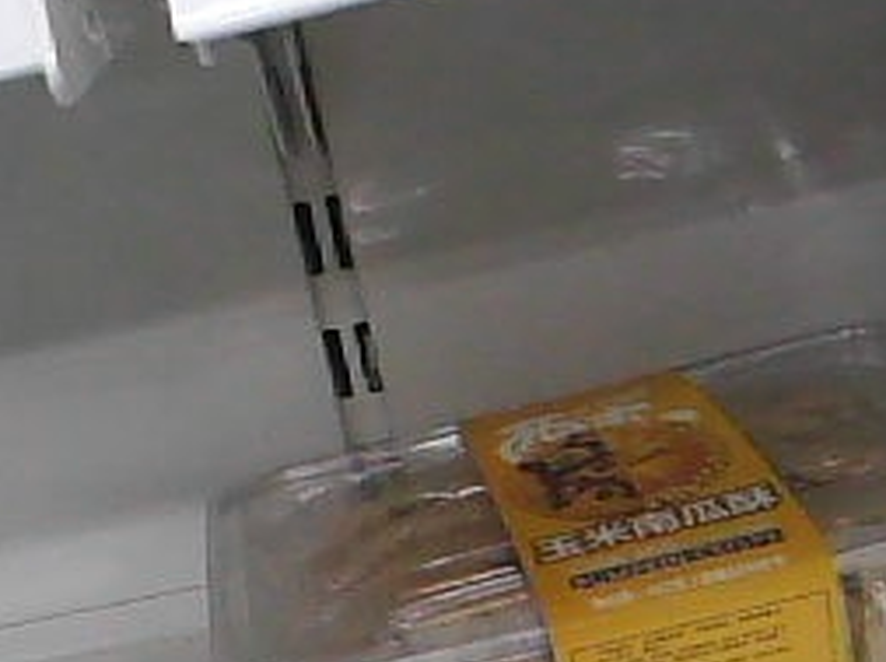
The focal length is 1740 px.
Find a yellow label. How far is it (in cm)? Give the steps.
Position in the image: (681, 579)
Opposite edges: (556, 648), (830, 563)
Size in the image = sqrt((830 - 556)^2 + (648 - 563)^2) = 287 px
Real size: about 7.6 cm
Distance from the camera = focal length * real size / size in the image = 1740 * 7.6 / 287 = 46.1 cm
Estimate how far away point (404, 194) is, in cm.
64.8
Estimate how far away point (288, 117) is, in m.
0.639
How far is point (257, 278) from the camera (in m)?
0.660
